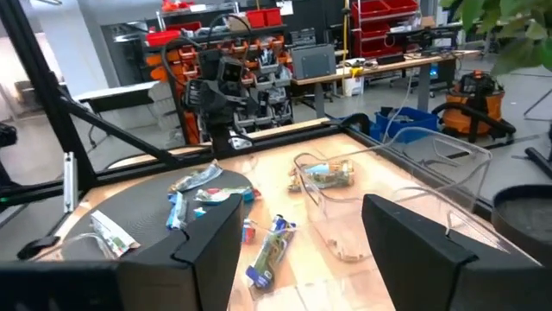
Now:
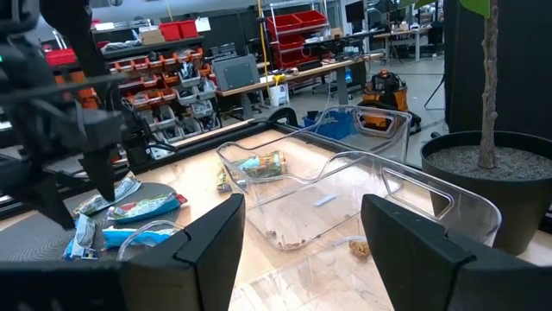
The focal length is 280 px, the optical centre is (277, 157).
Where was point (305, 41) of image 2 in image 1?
[390, 30]
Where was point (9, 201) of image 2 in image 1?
[124, 168]
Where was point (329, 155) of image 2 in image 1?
[398, 172]
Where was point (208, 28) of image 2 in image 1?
[291, 11]
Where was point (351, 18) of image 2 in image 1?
[448, 6]
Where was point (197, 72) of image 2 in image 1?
[276, 59]
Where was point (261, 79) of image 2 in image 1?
[338, 71]
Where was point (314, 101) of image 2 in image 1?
[390, 95]
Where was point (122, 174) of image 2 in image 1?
[207, 158]
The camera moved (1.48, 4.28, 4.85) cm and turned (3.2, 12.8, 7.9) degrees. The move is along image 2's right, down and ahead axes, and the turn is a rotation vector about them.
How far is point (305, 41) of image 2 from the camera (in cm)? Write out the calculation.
Match in image 1: (390, 30)
Lens distortion: small
Without the rotation = (390, 30) rotated by (-3.2, -12.8, -7.9) degrees = (305, 46)
Disparity in y = 46 − 41 = 5 px, too small to triangulate
Estimated depth ≈ 469.2 cm
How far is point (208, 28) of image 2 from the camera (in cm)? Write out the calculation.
Match in image 1: (291, 11)
Lens distortion: small
Without the rotation = (291, 11) rotated by (-3.2, -12.8, -7.9) degrees = (209, 31)
Disparity in y = 31 − 28 = 3 px, too small to triangulate
Estimated depth ≈ 447.8 cm
